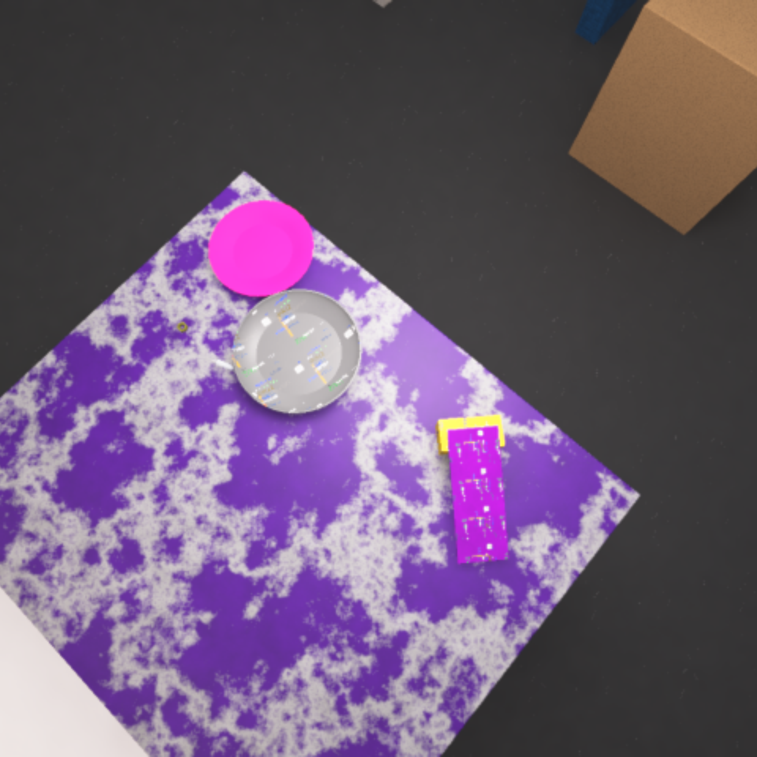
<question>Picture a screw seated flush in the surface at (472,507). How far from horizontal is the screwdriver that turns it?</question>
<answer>~73 deg</answer>
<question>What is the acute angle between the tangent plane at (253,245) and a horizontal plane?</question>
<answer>~0 deg</answer>
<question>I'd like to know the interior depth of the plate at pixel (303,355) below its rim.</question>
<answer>~2.6 cm</answer>
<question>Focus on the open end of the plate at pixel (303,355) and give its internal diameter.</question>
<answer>~26.2 cm</answer>
